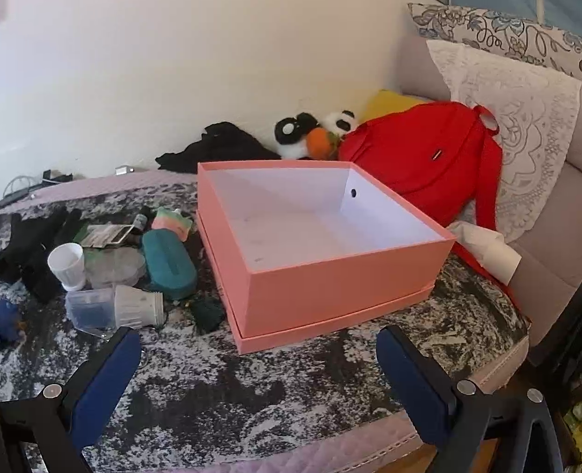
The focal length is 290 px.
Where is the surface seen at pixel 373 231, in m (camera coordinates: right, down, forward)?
(0.173, -0.010, 0.580)

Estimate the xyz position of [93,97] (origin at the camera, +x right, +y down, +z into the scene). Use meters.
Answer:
(-0.600, -0.448, 0.650)

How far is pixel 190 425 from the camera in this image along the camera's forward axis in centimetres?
23.5

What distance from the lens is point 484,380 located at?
1.097 feet

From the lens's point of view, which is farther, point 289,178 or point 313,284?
point 289,178

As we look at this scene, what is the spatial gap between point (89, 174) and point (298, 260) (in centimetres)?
78.2

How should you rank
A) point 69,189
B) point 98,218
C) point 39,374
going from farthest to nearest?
point 69,189 → point 98,218 → point 39,374

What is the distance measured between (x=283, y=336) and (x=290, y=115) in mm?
812

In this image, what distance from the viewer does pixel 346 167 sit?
627 millimetres

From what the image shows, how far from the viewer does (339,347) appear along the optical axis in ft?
1.172

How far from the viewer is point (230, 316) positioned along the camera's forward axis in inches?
13.69

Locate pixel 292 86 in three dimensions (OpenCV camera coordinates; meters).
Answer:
(0.018, -0.514, 0.883)

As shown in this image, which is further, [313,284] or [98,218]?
[98,218]

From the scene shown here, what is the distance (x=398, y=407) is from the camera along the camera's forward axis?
286 millimetres

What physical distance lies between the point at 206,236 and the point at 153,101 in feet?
1.907

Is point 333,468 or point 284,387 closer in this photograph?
point 333,468

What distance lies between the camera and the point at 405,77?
0.896m

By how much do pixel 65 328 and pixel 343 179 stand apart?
61.2 centimetres

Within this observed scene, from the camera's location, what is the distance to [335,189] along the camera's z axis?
25.38 inches

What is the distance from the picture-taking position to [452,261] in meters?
0.600

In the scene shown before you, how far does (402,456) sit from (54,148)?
3.789 feet

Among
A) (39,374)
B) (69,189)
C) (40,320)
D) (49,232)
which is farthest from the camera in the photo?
(69,189)

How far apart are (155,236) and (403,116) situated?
67.0cm
